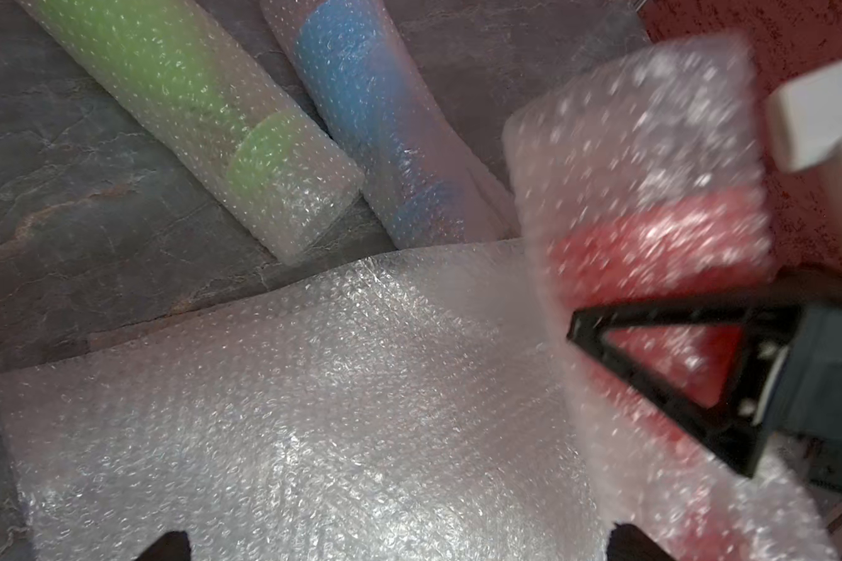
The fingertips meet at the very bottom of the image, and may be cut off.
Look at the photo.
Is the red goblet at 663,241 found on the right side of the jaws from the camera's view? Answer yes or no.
yes
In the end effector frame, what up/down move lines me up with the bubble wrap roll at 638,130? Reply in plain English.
I'd say 7.0 cm up.
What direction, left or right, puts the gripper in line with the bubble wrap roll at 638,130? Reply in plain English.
Going by the photo, right.
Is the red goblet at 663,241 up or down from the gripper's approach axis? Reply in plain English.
You'd move up.
